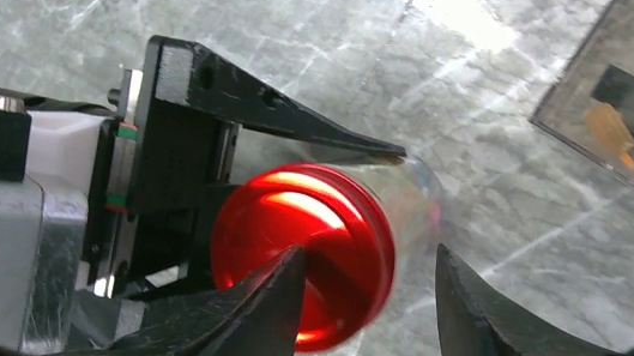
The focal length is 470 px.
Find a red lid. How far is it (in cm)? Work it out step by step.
Pixel: (309, 205)
Edge pixels: (234, 193), (380, 310)
Apparent size = √((380 − 234)² + (310 − 193)²) = 187 px
Physical size ≈ 6.3 cm
Distance from the camera = focal length × physical size ÷ apparent size = 470 × 6.3 ÷ 187 = 15.8 cm
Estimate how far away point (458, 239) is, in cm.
26.6
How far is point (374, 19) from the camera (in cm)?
26.1
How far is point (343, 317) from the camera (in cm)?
15.5
